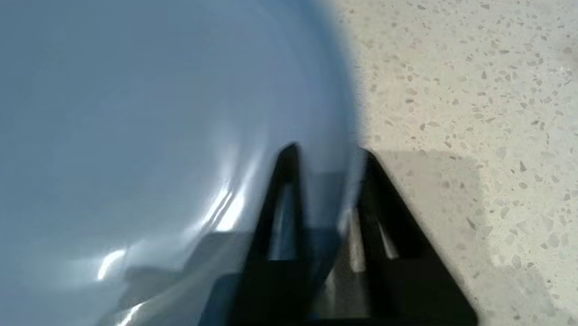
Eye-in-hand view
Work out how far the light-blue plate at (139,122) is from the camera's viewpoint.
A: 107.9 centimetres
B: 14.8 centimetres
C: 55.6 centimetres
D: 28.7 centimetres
B
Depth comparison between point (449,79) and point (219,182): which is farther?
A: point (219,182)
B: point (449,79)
B
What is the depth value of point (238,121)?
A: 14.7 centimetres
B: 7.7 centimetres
A
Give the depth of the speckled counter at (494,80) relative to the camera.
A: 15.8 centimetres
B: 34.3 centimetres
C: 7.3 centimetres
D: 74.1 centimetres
A
